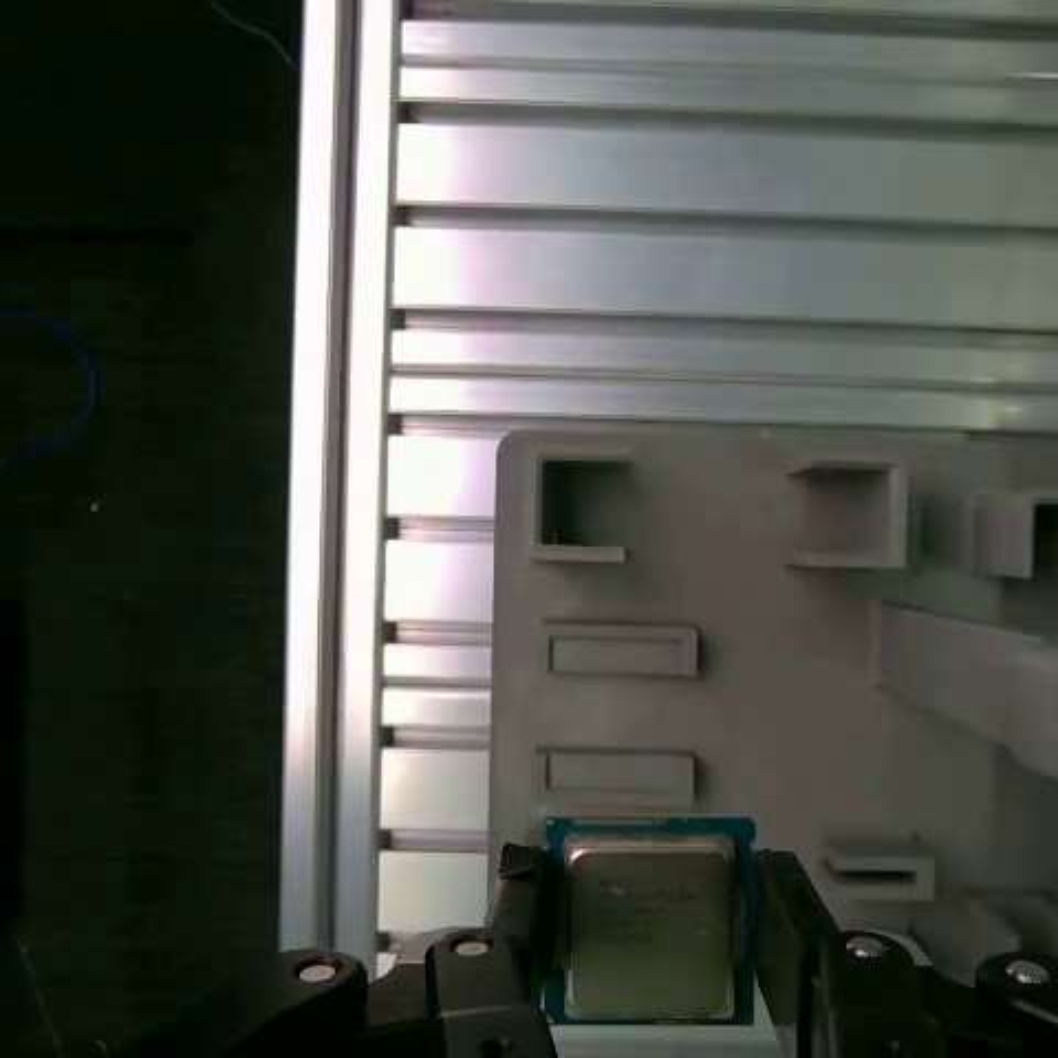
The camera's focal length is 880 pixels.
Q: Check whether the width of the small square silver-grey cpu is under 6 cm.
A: Yes.
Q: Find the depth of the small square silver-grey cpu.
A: 15.1 cm.
